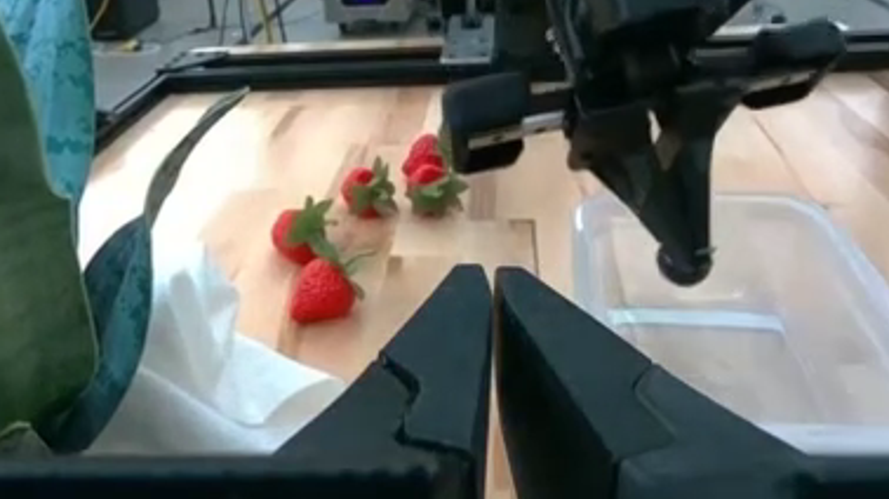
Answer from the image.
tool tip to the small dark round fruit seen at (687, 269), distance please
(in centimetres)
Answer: Approx. 26.6 centimetres
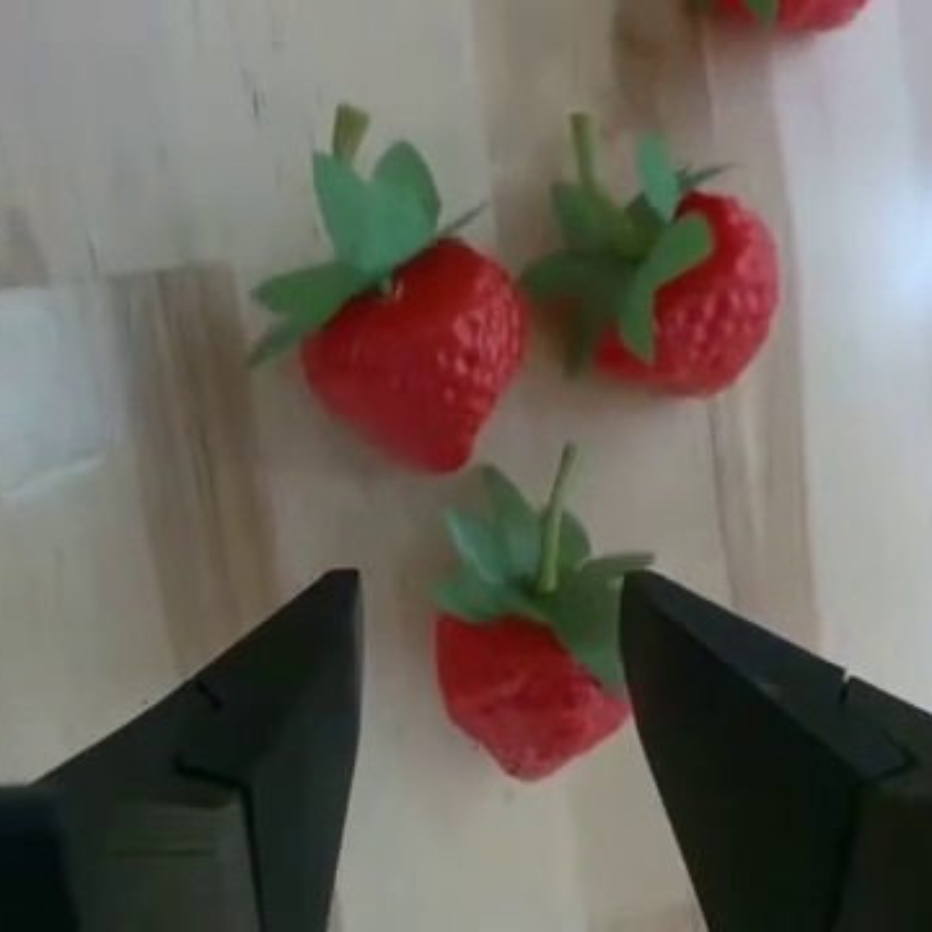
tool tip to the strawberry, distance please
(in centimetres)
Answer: Approx. 2.1 centimetres
